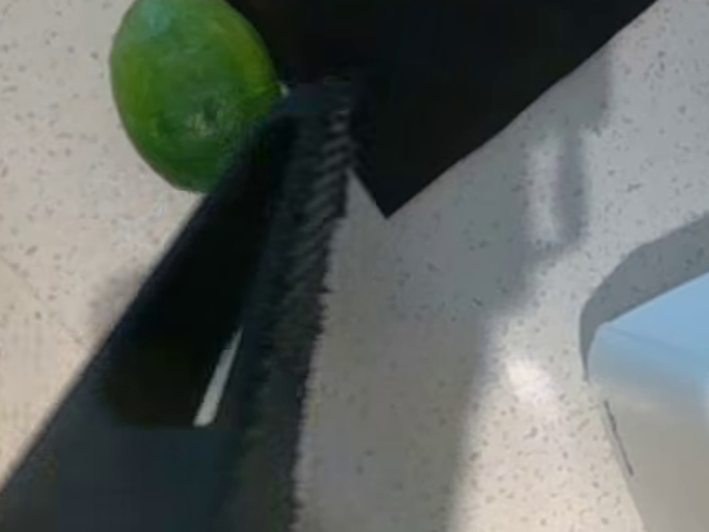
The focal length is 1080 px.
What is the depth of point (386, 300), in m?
0.460
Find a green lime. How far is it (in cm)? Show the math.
Pixel: (191, 72)
Edges: (134, 145), (235, 12)
Span in the image = √((235 - 134)² + (145 - 12)²) = 167 px
Real span ≈ 6.2 cm
Depth = focal length × real span / span in the image = 1080 × 6.2 / 167 = 40.1 cm
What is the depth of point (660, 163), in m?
0.499
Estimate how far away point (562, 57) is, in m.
0.485
